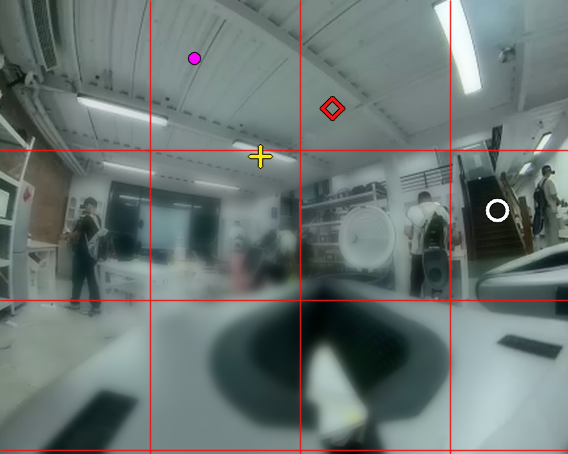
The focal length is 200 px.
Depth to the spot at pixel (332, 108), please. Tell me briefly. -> Roughly 7.8 ft from the viewpoint.
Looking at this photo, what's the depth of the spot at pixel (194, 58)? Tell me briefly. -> Somewhere near 5.2 ft.
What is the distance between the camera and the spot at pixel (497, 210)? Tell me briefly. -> 12.0 ft.
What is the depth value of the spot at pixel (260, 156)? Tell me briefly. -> Maybe 13.5 ft.
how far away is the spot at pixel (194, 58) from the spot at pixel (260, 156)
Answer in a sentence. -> My estimate is 8.5 ft.
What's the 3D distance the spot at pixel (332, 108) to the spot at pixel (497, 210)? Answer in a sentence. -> They're about 18.4 ft apart.
